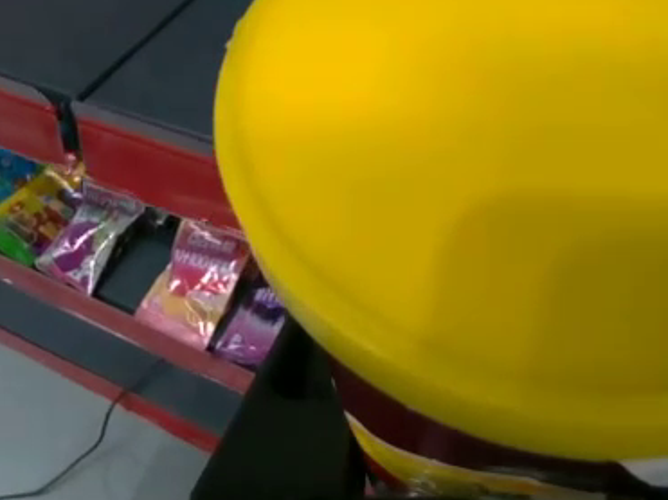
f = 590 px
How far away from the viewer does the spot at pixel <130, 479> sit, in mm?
It's 1177 mm away.
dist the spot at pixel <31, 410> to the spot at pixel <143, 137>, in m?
I get 1.149 m.
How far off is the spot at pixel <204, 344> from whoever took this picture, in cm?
Roughly 72.5 cm.
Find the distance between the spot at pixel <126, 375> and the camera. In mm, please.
Somewhere near 1181 mm.
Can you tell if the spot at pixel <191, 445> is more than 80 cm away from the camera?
Yes
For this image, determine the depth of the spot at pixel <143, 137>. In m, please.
I'd estimate 0.324 m.
